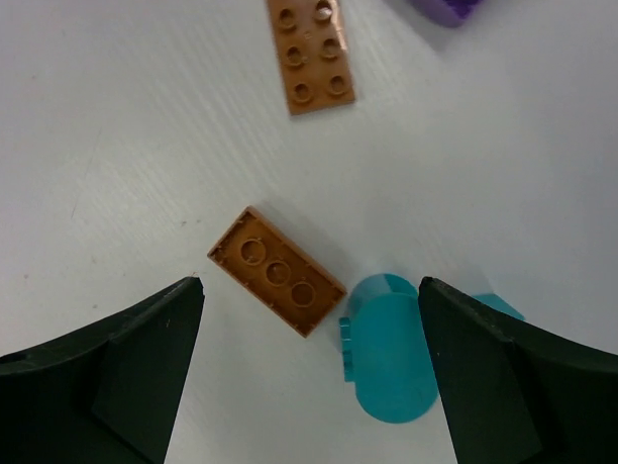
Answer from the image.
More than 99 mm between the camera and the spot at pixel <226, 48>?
yes
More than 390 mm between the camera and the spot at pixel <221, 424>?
no
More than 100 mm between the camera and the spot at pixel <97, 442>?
no
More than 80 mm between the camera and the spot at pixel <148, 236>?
yes
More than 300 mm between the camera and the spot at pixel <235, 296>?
no
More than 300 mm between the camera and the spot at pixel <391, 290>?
no
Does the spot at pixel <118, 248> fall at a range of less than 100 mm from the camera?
no
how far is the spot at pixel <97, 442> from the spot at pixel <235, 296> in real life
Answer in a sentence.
Measured in 3D, the distance from the spot at pixel <235, 296> to the spot at pixel <97, 442> is 128 mm.
